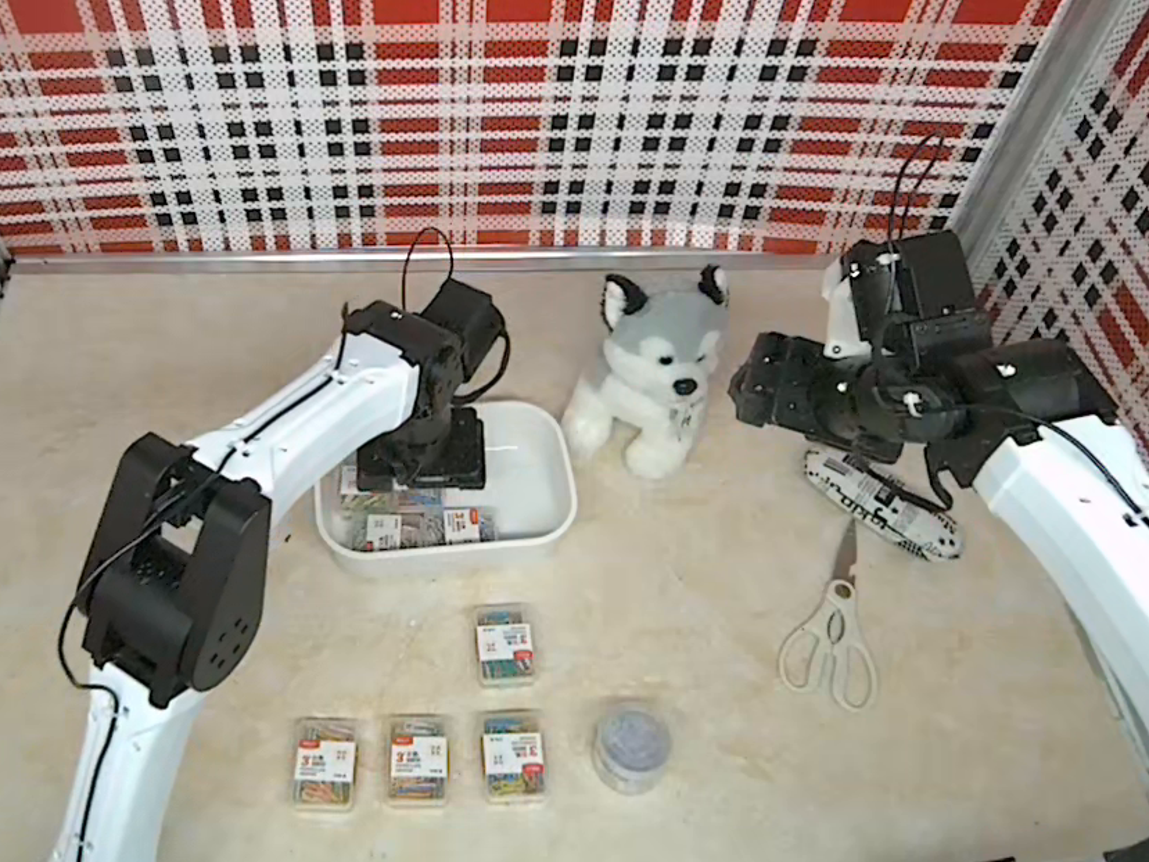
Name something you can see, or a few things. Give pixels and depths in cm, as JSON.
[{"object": "paper clip box", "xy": [419, 746], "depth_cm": 84.7}, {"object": "paper clip box", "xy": [329, 747], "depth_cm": 84.3}, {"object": "square paper clip box", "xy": [513, 749], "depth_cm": 84.4}, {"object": "round clear paper clip jar", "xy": [629, 747], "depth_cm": 84.2}, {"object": "white handled scissors", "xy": [836, 640], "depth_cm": 92.3}]
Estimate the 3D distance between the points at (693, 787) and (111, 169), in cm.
89.6
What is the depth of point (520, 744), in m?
0.846
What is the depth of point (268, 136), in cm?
116.0
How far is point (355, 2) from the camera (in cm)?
102.2
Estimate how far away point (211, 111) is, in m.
1.133
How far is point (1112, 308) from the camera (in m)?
1.004
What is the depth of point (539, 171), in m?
1.213
